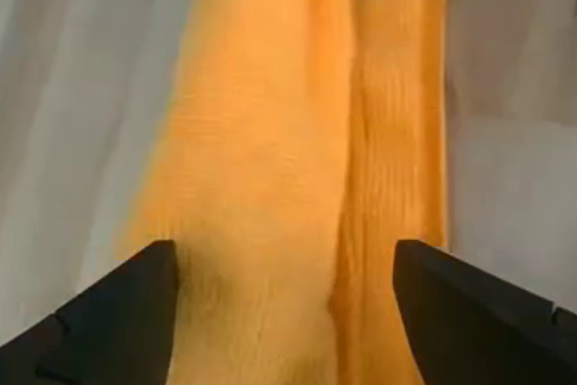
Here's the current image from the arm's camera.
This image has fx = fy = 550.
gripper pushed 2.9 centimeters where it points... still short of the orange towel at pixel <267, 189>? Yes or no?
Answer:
no
